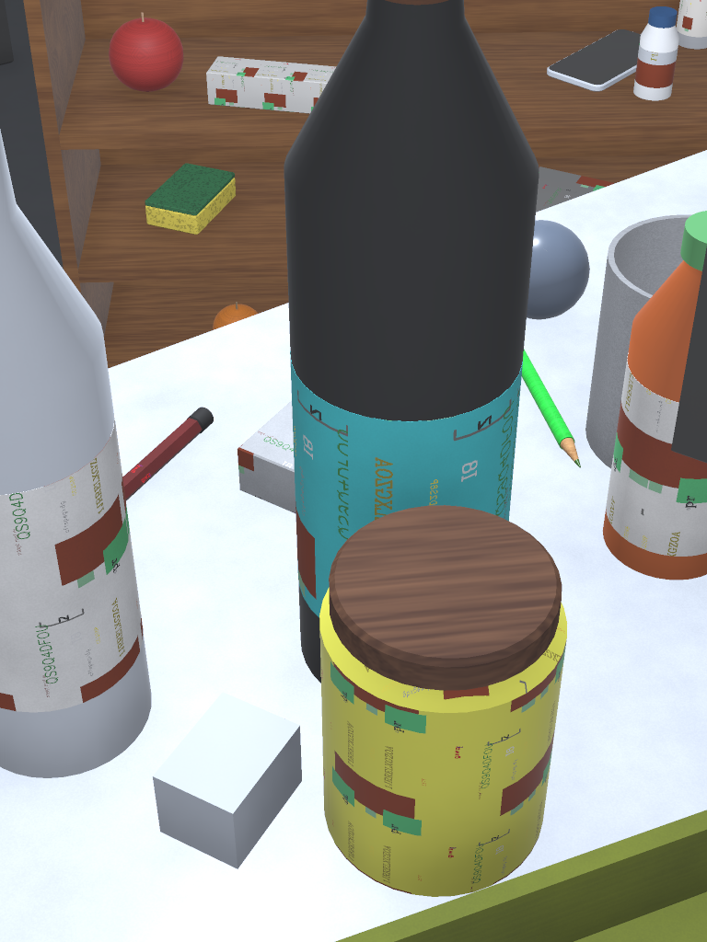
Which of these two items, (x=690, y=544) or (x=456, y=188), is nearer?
(x=456, y=188)

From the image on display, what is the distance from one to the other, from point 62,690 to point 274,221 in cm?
127.3

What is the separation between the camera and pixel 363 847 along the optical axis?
533 mm

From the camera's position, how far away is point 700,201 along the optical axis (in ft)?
3.134

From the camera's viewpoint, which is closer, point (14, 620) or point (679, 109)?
point (14, 620)

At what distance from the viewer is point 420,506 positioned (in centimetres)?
53.9

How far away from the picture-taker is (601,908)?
517 mm

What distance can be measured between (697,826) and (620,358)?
259mm

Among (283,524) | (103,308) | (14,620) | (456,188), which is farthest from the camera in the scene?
(103,308)

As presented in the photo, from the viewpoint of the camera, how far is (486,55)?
1.734 meters

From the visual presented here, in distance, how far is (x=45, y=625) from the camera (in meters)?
0.532

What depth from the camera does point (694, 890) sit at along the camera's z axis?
1.755 feet

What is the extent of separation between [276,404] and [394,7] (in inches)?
13.91

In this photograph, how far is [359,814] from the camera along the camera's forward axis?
0.522 metres

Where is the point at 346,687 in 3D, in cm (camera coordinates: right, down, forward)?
(-0.2, 7.3, 48.6)

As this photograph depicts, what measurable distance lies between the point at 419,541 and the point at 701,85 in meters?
1.311

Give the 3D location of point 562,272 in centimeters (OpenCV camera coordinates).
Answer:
(11.7, -11.1, 80.8)

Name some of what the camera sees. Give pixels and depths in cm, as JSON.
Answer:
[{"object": "pen", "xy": [549, 409], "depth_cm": 76.4}]
